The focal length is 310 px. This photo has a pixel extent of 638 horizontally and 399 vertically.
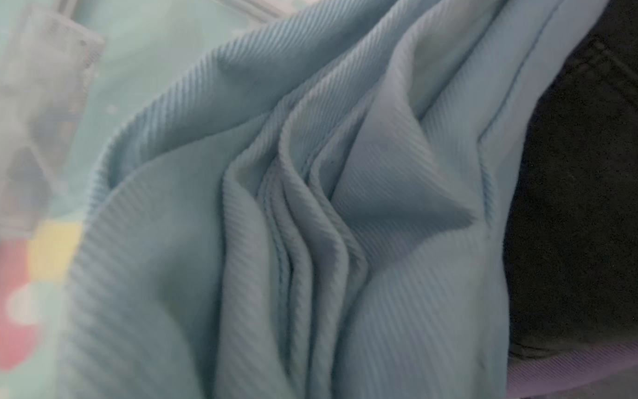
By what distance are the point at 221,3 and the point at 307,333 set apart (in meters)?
0.700

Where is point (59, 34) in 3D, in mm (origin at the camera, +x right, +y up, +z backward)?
(-321, 190, -348)

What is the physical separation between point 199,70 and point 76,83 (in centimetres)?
40.6

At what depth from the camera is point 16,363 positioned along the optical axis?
0.433 metres

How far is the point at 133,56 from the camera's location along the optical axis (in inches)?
20.41

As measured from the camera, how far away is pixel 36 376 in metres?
0.445

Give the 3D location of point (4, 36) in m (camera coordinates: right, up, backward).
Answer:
(-0.485, 0.233, -0.427)

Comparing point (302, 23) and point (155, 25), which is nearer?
point (302, 23)

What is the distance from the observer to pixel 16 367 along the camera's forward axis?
43.3 cm

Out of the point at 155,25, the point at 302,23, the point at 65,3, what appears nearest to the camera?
the point at 302,23

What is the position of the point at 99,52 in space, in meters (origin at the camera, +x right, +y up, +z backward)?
(-0.289, 0.180, -0.376)

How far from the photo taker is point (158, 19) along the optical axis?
1.781 feet

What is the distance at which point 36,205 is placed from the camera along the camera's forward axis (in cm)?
34.7

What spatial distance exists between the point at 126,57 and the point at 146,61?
32 millimetres

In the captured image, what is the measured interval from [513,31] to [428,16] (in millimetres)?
29

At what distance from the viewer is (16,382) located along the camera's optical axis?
0.433 meters

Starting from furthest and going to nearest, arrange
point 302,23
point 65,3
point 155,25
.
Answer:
1. point 155,25
2. point 65,3
3. point 302,23

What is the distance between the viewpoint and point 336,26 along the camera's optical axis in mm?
94

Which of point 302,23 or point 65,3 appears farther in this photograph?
point 65,3

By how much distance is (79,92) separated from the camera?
36.3 cm

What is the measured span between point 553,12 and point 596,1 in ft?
0.047
